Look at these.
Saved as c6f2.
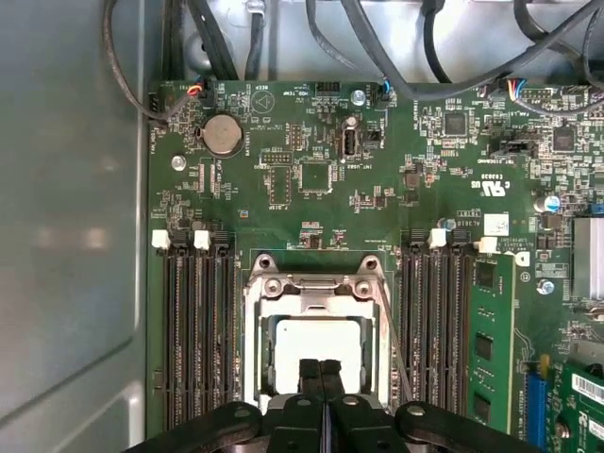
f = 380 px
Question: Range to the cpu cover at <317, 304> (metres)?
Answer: 0.190

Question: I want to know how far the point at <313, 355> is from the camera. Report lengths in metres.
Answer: 0.188

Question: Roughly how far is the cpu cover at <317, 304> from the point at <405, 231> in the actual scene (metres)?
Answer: 0.060

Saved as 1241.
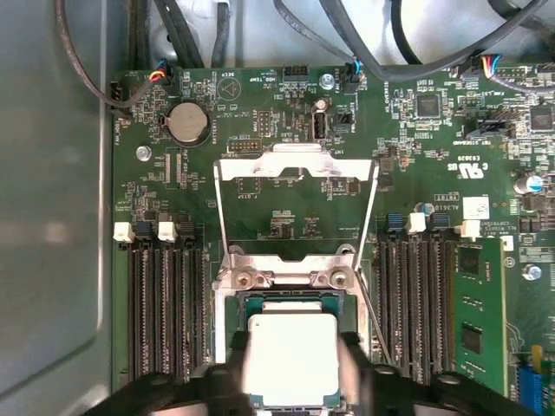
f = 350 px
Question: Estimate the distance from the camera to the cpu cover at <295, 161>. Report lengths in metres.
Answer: 0.127

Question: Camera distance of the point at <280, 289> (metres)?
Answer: 0.168

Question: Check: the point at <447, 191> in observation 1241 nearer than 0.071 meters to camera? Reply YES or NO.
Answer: NO

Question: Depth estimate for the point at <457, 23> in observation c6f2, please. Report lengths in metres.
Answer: 0.211

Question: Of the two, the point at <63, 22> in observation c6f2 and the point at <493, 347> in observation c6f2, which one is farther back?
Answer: point at <493, 347> in observation c6f2

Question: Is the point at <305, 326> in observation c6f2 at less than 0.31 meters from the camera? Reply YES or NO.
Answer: YES

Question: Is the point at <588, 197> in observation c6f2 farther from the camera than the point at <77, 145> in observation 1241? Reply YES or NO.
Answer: YES

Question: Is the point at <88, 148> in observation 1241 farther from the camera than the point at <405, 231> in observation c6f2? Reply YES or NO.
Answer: NO

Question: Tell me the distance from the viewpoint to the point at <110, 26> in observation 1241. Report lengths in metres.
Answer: 0.176

